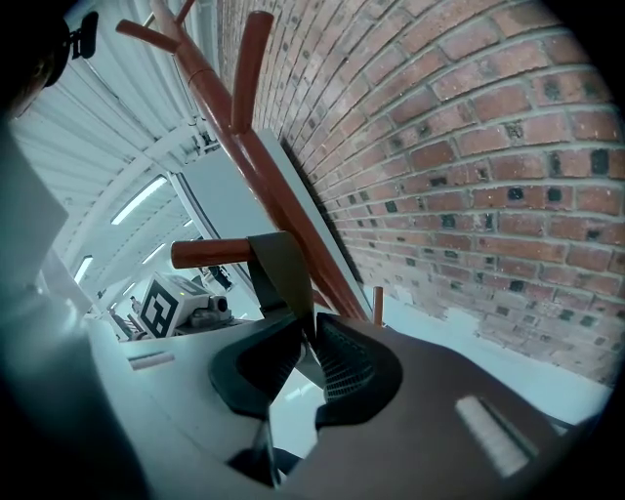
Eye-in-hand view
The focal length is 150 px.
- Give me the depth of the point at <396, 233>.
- 49.7 centimetres.
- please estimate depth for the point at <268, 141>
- 63.3 centimetres.
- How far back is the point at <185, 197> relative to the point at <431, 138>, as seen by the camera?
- 28.5 centimetres.
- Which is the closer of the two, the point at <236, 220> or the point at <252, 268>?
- The point at <252, 268>.
